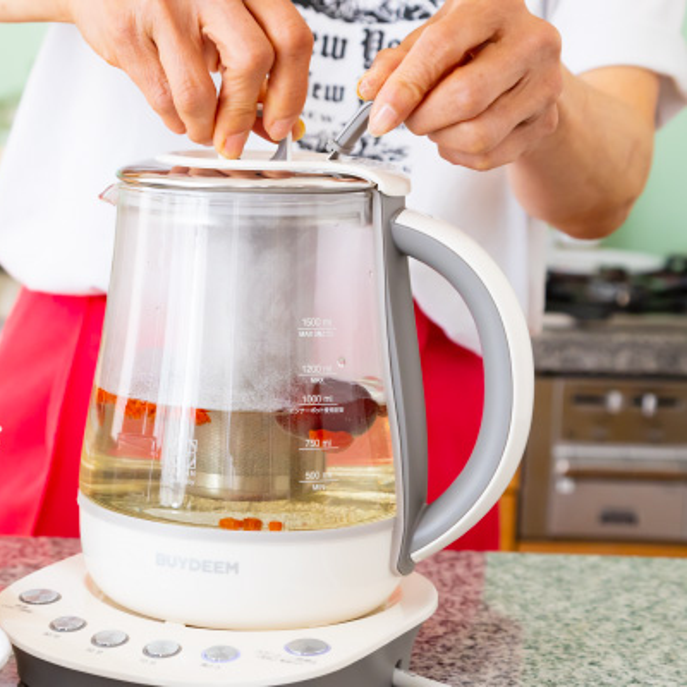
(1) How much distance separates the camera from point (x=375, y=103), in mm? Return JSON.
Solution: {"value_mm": 970}
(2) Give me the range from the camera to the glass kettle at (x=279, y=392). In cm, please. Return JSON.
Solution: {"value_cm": 95.3}
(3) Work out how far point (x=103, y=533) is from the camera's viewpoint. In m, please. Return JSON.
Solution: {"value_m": 0.975}
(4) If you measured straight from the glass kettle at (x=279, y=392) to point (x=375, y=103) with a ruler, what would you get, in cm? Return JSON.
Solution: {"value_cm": 15.4}
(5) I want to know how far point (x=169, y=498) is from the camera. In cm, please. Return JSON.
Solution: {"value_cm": 96.2}
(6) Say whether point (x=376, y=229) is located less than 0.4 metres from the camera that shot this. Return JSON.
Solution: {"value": false}
